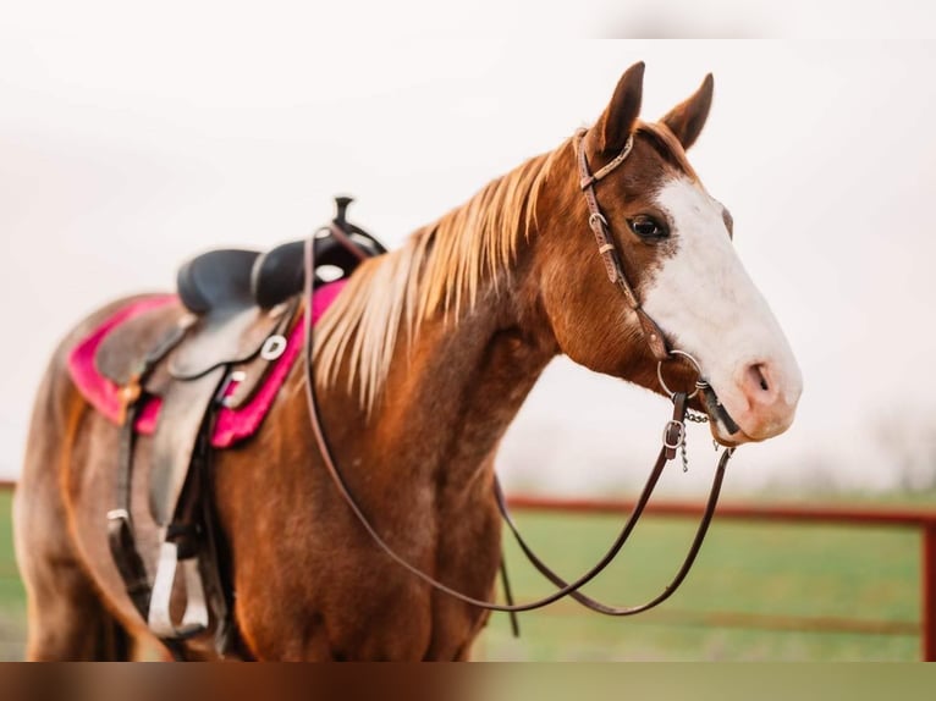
Query: How far is the stirrup at (165, 595) from where the picture was taken?
A) 2.64 meters
B) 1.34 meters
Result: A
Query: Is the saddle at (193, 398) at less than 1 meter from the camera?
A) No
B) Yes
Result: A
Query: the camera and the surface at (286, 381) less than 1.2 meters apart?
A) Yes
B) No
Result: B
Query: depth from camera for the saddle blanket at (149, 412)
A) 5.41 meters
B) 2.89 meters
C) 10.14 meters
Result: B
Query: What's the range from the camera to the surface at (303, 540)?
A) 2.47 meters
B) 3.98 meters
Result: A
Query: Need depth of the surface at (254, 456) from the camera.
A) 4.95 meters
B) 2.59 meters
Result: B
